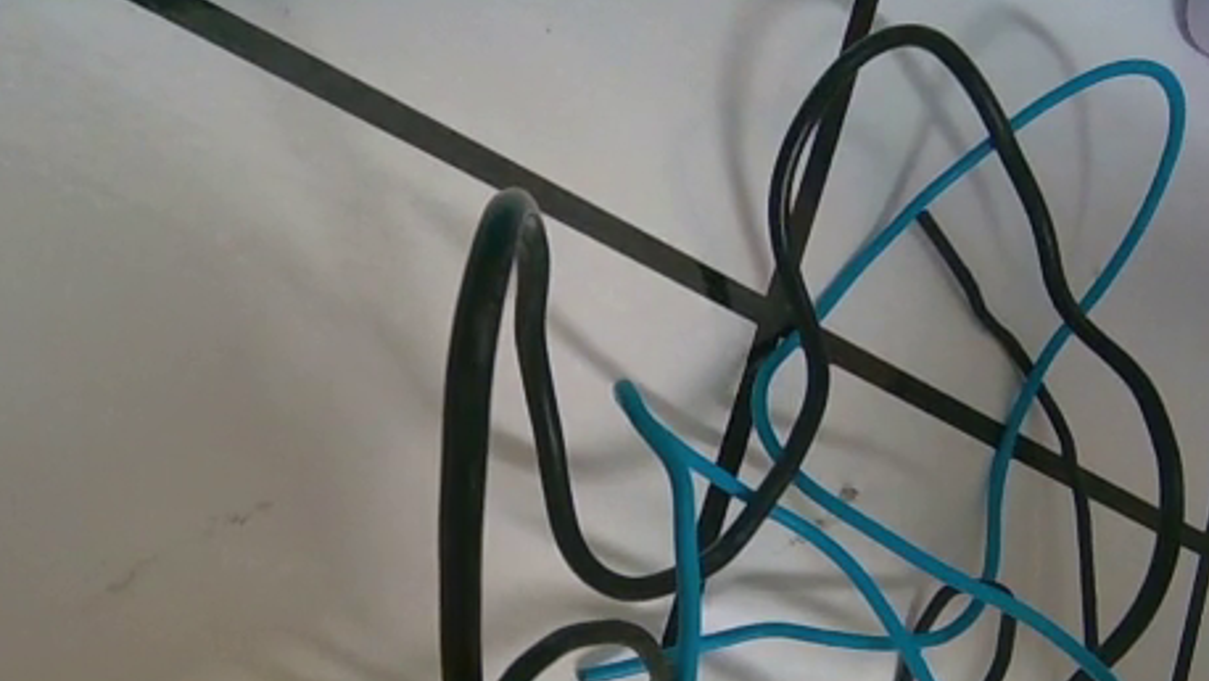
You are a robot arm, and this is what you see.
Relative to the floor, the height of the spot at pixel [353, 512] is 0mm.
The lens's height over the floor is 109mm.
